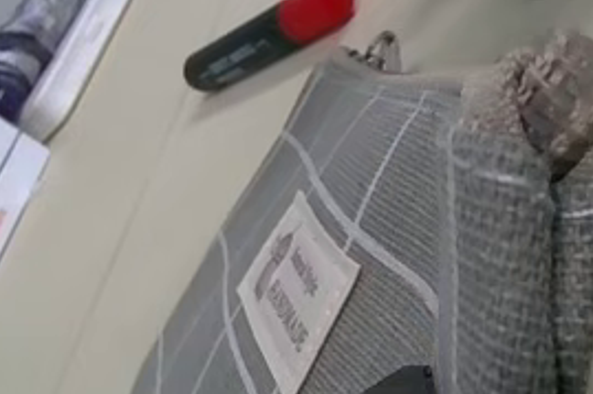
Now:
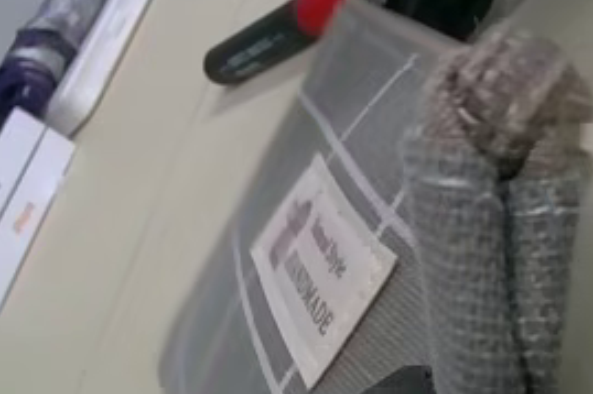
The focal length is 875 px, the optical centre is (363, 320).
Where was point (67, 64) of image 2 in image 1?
[42, 69]
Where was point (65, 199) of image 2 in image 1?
[38, 205]
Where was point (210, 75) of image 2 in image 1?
[190, 81]
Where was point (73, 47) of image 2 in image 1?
[49, 51]
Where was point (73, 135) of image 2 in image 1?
[48, 140]
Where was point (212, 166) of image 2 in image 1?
[192, 173]
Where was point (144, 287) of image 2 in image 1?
[121, 296]
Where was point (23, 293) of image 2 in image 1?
out of view
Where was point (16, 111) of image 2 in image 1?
out of view
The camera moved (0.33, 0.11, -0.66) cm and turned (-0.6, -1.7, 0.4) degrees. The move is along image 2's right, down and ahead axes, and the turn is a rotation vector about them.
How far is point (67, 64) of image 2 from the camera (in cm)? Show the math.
Same point in image 1: (42, 69)
Lens distortion: small
Corrected for the turn = (42, 69) rotated by (0.6, 1.7, -0.4) degrees = (68, 64)
Shift in x = 68 - 67 = 1 px, too small to triangulate
Depth ~ 69.5 cm
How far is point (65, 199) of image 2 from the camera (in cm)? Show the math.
Same point in image 1: (38, 205)
Lens distortion: small
Corrected for the turn = (38, 205) rotated by (0.6, 1.7, -0.4) degrees = (66, 199)
Shift in x = 66 - 65 = 1 px, too small to triangulate
Depth ~ 59.4 cm
